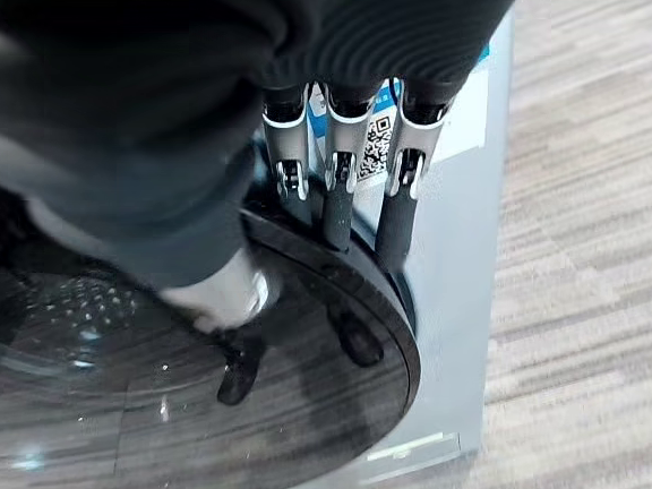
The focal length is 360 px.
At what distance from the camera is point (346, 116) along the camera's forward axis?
11.7 centimetres

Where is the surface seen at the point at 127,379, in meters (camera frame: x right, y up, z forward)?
(-0.124, -0.084, 0.213)

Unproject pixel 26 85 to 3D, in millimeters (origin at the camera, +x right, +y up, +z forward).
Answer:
(-36, 19, 43)

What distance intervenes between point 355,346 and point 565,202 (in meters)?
0.614

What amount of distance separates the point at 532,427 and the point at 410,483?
0.169 meters

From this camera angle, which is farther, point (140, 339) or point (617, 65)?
point (617, 65)

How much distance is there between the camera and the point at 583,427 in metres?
0.425

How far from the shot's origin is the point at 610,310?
0.503 m

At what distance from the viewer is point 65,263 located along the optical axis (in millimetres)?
146

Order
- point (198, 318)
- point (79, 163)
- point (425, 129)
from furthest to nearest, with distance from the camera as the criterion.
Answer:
point (198, 318) > point (425, 129) > point (79, 163)

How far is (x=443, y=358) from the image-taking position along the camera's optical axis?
25.3 cm

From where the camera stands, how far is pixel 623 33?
3.073ft

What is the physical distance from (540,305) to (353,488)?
374mm

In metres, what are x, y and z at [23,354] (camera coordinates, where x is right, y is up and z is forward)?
(-0.156, -0.057, 0.176)

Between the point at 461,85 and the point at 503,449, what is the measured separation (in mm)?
484

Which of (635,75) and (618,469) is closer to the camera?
(618,469)

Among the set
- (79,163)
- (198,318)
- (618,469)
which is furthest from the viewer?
(618,469)

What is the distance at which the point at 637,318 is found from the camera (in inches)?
19.13

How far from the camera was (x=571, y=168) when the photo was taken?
697 mm

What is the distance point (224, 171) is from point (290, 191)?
0.198 feet

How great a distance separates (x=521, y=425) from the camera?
445mm

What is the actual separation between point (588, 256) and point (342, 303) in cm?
56.0

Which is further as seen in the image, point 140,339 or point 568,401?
point 568,401
